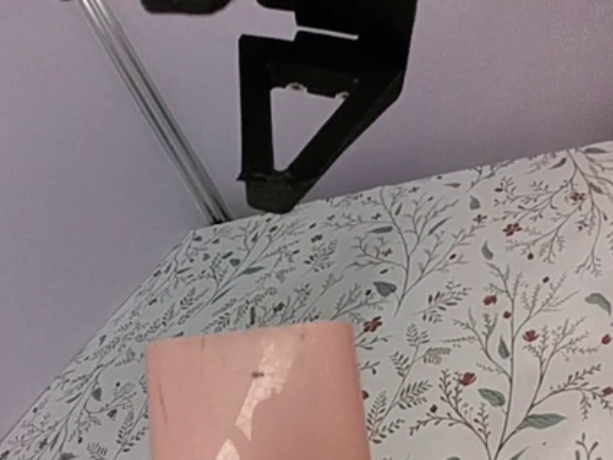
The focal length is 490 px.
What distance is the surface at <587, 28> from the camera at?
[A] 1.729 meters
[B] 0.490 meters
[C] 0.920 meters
[B]
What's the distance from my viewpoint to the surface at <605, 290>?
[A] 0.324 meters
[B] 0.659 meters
[A]
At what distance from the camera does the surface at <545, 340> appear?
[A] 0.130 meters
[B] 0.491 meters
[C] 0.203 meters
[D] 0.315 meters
[D]
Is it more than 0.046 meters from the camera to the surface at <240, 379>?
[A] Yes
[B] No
[A]
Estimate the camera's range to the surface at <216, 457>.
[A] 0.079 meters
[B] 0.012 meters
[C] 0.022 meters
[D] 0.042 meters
[A]
